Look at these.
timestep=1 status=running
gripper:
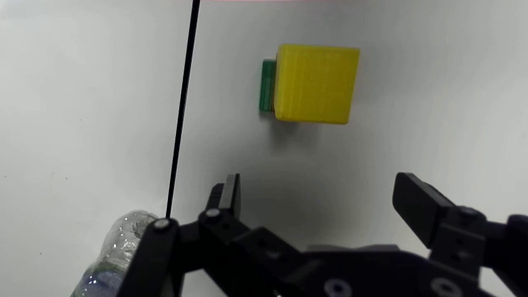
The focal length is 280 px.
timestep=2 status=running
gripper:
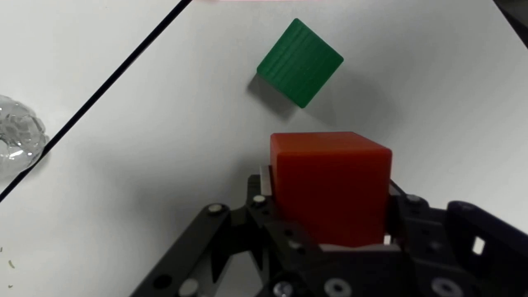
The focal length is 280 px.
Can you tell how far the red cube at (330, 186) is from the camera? It's 0.130 m away.
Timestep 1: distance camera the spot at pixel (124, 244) I'd estimate 0.338 m.
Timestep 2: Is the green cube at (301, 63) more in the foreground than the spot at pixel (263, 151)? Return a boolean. True
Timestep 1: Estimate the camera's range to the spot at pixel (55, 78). 0.339 m, roughly.
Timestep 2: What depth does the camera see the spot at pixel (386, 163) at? Around 0.128 m.
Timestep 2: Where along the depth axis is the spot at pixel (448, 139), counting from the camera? Somewhere near 0.278 m.
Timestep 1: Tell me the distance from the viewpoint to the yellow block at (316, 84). Roughly 0.181 m from the viewpoint.
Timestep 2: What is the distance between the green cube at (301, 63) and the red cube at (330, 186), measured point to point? It comes to 0.120 m.
